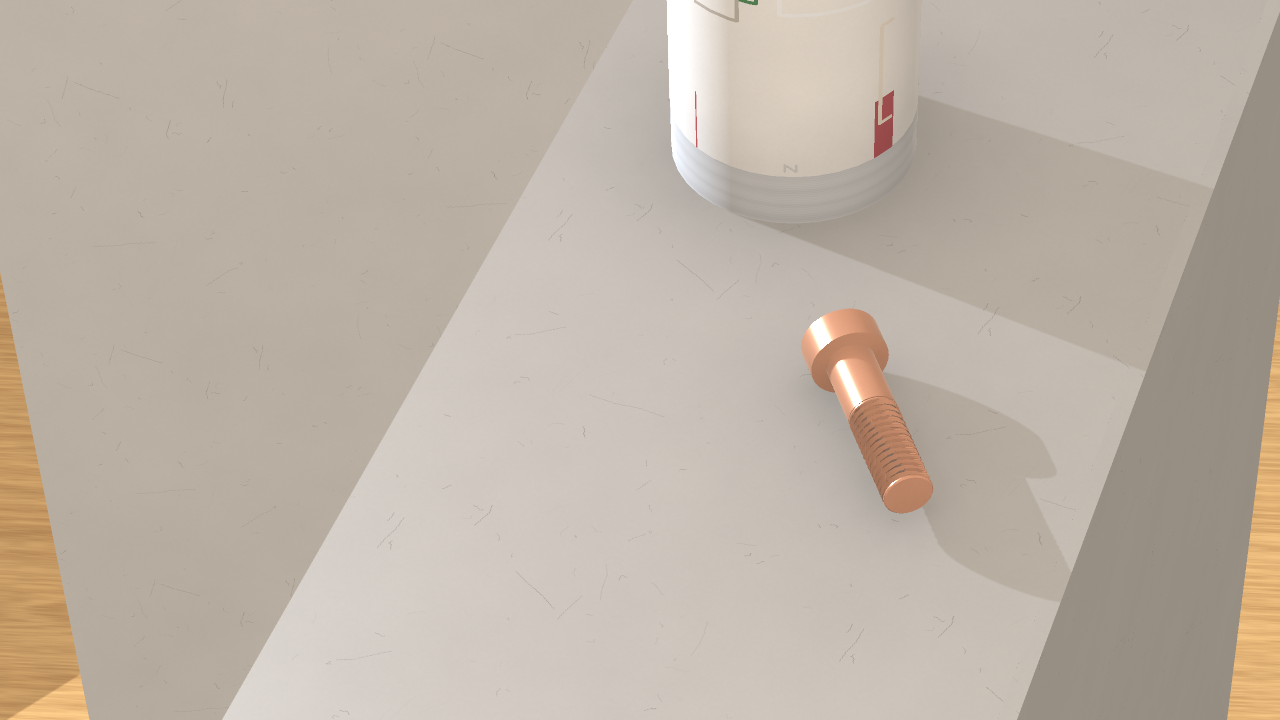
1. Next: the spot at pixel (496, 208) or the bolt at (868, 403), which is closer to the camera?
The bolt at (868, 403).
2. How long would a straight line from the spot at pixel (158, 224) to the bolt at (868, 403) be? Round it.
Around 0.36 metres.
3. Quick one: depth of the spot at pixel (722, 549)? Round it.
Around 0.82 metres.
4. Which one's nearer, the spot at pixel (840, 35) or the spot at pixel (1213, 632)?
The spot at pixel (840, 35).
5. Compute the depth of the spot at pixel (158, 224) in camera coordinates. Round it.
Around 1.12 metres.
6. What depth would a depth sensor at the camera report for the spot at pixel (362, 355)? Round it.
Around 1.17 metres.
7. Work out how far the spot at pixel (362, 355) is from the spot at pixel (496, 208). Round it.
Around 0.07 metres.
